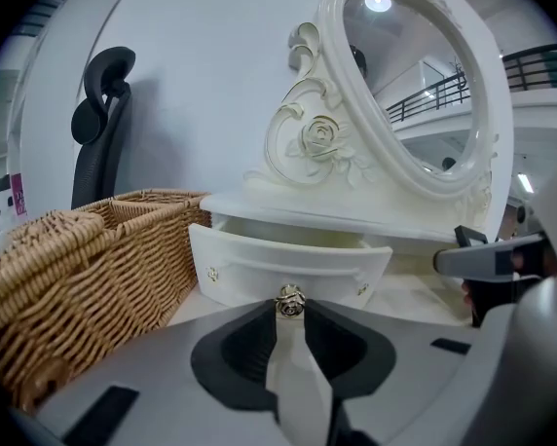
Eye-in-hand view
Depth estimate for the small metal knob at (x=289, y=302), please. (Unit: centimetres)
10.1 centimeters from the camera.
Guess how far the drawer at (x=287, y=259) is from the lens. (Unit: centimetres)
That's 10.3 centimeters.
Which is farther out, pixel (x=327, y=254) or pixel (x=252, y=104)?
Pixel (x=252, y=104) lies farther out.
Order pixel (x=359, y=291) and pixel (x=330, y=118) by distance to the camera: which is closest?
Closer: pixel (x=359, y=291)
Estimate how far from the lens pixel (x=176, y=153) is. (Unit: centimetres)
Close to 27.8 centimeters.
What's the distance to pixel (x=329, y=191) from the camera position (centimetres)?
Close to 24.2 centimeters.
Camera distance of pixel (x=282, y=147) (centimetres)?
22.0 centimeters, roughly.
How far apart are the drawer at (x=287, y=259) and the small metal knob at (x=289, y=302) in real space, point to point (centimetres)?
Close to 3.3 centimeters.
